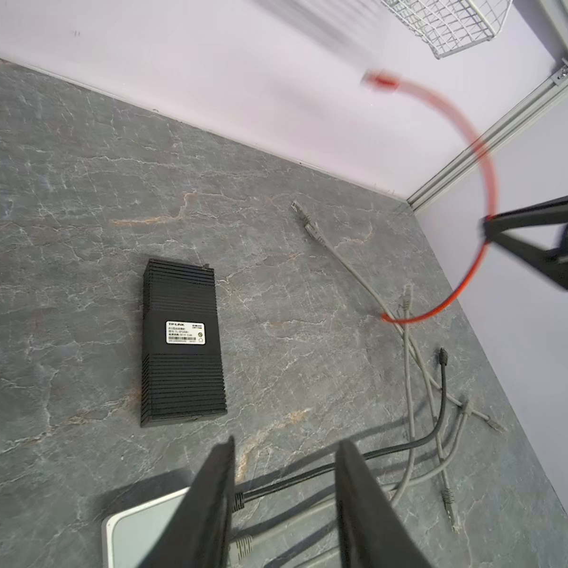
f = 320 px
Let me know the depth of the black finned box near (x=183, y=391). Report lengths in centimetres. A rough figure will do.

27 cm.

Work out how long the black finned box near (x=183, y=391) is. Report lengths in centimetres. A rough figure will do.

14 cm.

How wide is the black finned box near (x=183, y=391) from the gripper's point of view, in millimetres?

69 mm.

